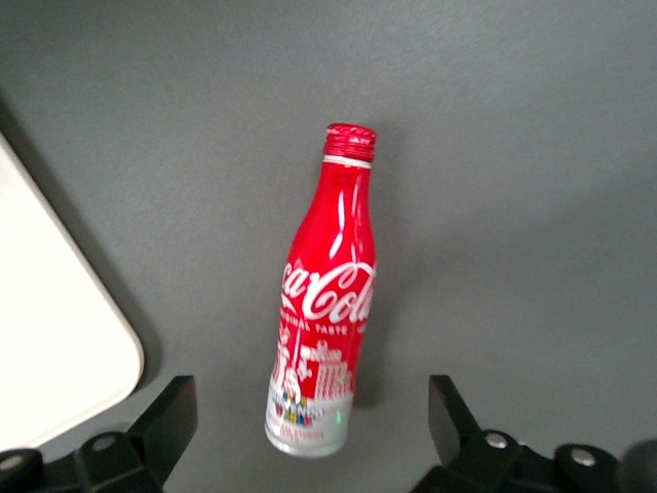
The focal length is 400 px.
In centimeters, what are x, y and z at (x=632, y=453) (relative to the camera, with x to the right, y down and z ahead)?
(19.8, 13.7, 26.0)

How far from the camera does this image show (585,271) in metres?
0.249

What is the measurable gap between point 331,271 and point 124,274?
153 millimetres

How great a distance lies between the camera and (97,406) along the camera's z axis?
28.0 cm

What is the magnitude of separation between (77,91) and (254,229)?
141 mm

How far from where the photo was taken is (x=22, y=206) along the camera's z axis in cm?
26.0

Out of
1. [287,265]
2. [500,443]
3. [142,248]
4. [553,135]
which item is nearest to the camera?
[500,443]

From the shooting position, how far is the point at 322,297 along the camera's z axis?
8.08 inches

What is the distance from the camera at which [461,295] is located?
0.838 ft

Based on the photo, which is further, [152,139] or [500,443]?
[152,139]

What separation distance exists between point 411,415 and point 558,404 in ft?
0.325

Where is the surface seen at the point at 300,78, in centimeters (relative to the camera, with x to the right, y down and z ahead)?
(-2.0, -10.2, 24.0)

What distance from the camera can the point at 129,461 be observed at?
0.088 m

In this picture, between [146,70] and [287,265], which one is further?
[146,70]

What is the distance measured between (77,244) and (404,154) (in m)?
0.224

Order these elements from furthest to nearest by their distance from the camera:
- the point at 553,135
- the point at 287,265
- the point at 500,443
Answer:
the point at 553,135 → the point at 287,265 → the point at 500,443

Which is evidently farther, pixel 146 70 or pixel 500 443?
pixel 146 70

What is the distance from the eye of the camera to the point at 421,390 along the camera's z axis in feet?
0.877

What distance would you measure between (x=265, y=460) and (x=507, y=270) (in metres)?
0.214

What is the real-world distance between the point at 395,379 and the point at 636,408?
16.1cm

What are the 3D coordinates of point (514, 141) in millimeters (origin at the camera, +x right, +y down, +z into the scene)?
(110, -64, 239)

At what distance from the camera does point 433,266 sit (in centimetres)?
25.4

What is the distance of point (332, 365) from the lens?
0.214m
